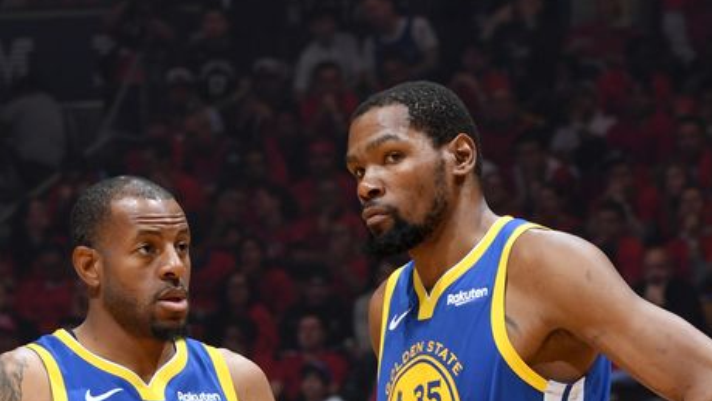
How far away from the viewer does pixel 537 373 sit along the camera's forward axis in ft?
13.9

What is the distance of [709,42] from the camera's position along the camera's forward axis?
1528cm

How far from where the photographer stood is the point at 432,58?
15.2 meters

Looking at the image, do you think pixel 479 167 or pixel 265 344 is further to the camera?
pixel 265 344

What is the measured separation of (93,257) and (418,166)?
879mm

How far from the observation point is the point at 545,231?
14.2 ft

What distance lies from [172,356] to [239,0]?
39.1 ft

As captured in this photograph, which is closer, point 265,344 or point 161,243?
point 161,243

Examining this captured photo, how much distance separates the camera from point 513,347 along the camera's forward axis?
4.24m

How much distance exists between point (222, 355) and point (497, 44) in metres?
10.5

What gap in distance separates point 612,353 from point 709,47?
11.4 meters

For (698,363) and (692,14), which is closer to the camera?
(698,363)

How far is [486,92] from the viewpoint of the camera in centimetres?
1471

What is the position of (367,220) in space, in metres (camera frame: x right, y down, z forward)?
(0.03, 0.04, 4.39)

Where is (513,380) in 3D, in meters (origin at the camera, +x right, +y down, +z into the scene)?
(0.33, 0.38, 4.24)

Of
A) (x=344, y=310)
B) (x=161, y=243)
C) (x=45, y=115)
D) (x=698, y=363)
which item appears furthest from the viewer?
(x=45, y=115)

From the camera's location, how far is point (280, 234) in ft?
46.3

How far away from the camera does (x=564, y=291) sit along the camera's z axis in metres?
4.12

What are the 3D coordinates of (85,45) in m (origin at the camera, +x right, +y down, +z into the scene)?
(-2.26, -1.30, 16.88)

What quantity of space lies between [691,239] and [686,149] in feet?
3.59

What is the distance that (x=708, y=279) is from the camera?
481 inches

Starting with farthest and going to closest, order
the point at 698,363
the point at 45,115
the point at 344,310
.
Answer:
the point at 45,115 > the point at 344,310 > the point at 698,363

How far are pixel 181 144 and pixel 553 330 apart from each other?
437 inches
